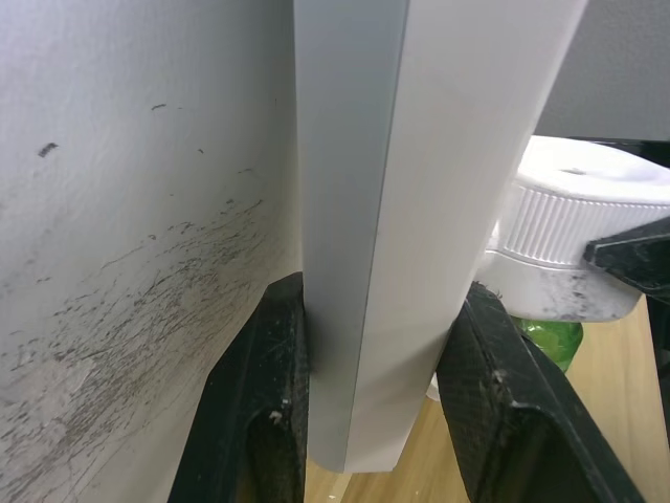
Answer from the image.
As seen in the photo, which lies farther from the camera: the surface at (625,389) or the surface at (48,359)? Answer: The surface at (625,389)
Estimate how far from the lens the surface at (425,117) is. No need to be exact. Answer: Approximately 51 mm
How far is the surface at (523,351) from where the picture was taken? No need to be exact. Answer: Approximately 64 mm
